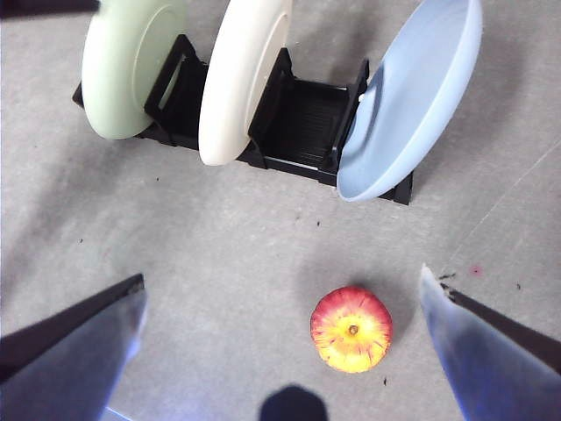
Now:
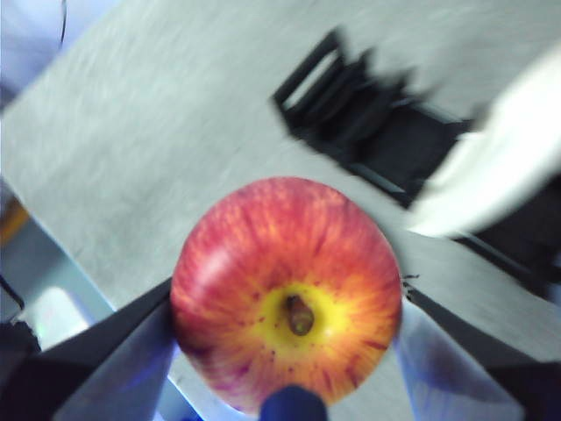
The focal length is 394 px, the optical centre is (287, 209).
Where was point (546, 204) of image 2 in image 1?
[325, 114]
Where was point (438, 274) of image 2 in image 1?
[260, 200]
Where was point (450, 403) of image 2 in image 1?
on the gripper
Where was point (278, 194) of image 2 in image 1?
moved
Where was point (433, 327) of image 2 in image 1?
on the gripper
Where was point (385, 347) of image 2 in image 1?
moved
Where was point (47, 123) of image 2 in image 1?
out of view
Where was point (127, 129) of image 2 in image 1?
out of view
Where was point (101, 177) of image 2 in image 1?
out of view
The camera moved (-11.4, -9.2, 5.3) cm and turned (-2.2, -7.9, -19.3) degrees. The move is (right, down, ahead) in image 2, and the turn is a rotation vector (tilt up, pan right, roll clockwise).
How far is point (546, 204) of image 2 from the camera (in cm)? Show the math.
Match in image 1: (325, 114)
Lens distortion: small
Corrected for the turn = (325, 114) rotated by (2.2, 7.9, 19.3) degrees = (414, 123)
Shift in x = 414 - 546 = -132 px
Pixels from centre = 414 - 287 = 127 px
Depth = (focal length * move right - pixels from centre * move ahead) / shift = (394 * (-11.4) - 127 * 5.3) / (-132) = (-4491.6 - 673.1) / (-132) = -5164.7 / (-132) = 39.1 cm
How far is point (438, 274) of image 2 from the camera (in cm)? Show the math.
Match in image 1: (260, 200)
Lens distortion: small
Corrected for the turn = (260, 200) rotated by (2.2, 7.9, 19.3) degrees = (320, 186)
Shift in x = 320 - 438 = -118 px
Pixels from centre = 320 - 287 = 33 px
Depth = (focal length * move right - pixels from centre * move ahead) / shift = (394 * (-11.4) - 33 * 5.3) / (-118) = (-4491.6 - 174.9) / (-118) = -4666.5 / (-118) = 39.5 cm
